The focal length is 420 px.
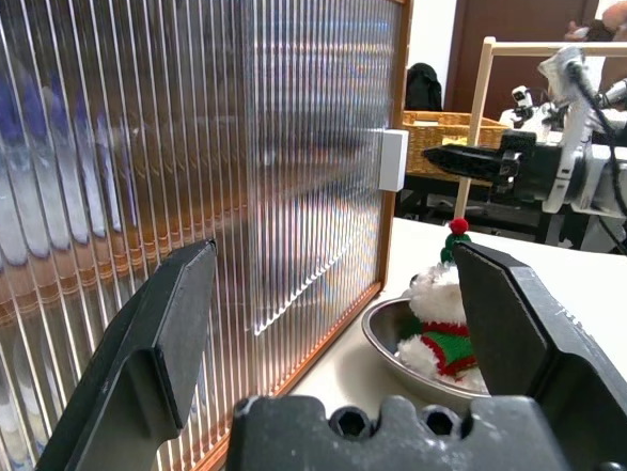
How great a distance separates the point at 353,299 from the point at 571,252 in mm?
472

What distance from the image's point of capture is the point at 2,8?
12.8cm

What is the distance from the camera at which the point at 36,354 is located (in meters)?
0.162

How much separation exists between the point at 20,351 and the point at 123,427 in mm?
124

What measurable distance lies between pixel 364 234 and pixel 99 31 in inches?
12.34

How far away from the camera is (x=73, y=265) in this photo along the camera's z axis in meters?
0.167

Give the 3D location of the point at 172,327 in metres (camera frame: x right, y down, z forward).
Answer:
(-0.025, 0.016, 0.074)

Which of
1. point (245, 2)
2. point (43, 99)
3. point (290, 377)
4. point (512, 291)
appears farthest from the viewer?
point (290, 377)

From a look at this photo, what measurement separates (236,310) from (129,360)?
0.670 feet

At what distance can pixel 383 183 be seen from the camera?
43.8cm

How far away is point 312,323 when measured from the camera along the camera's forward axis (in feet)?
1.201

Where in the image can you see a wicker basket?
(437, 136)

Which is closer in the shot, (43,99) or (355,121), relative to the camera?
(43,99)

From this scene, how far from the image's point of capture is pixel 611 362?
0.065 m

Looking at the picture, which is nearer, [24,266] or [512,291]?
[512,291]

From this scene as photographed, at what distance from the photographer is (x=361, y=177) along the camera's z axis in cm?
39.7

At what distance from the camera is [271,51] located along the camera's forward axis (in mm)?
248

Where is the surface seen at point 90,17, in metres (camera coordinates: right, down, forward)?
(-0.082, -0.080, 0.152)
